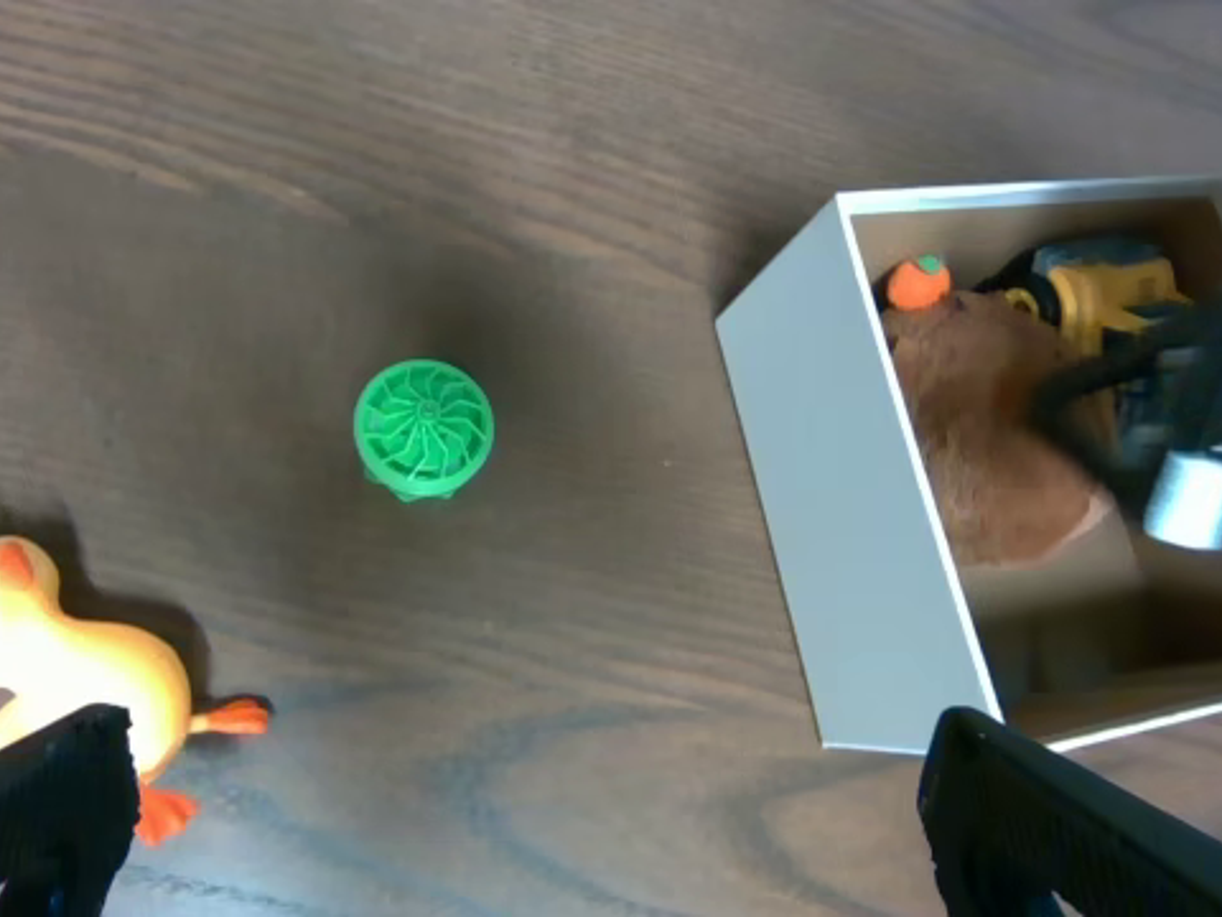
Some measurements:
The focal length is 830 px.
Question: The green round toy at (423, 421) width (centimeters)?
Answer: 5.1 centimeters

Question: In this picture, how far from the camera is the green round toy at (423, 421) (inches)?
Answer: 11.8 inches

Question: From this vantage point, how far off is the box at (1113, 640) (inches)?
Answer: 14.4 inches

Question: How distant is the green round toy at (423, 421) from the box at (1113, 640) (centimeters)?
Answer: 32.2 centimeters

